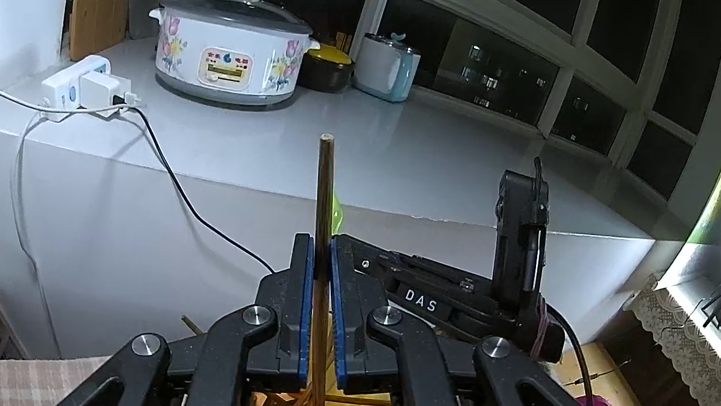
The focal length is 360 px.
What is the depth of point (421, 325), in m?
0.073
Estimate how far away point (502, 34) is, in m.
1.107
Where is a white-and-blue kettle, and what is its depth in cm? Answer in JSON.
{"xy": [386, 65], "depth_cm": 86.5}
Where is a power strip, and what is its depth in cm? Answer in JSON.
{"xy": [74, 89], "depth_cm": 36.1}
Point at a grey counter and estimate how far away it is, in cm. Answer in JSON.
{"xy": [374, 138], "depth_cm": 61.9}
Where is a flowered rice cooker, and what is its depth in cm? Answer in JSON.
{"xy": [231, 52], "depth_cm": 48.3}
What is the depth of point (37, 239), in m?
0.357
